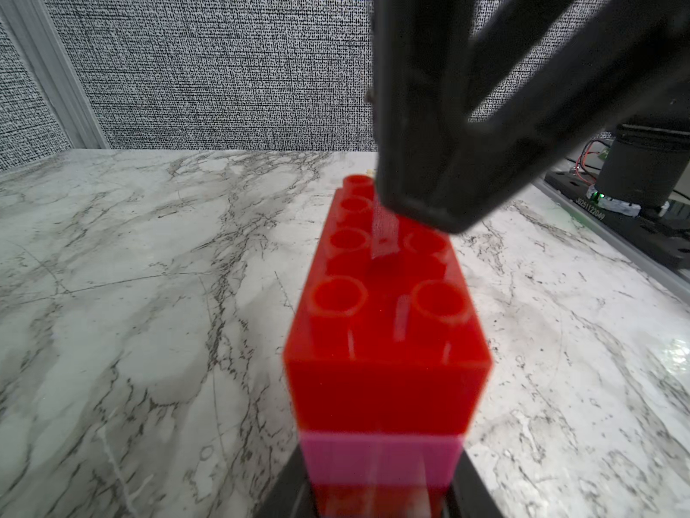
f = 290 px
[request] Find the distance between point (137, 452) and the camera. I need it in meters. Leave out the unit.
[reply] 0.113
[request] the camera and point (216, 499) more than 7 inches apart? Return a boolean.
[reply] false
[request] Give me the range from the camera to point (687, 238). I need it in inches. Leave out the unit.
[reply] 9.5
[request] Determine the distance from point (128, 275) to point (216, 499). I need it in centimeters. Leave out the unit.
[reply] 15.0
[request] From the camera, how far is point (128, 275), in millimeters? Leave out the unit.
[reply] 198
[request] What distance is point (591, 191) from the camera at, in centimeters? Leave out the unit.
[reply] 29.8
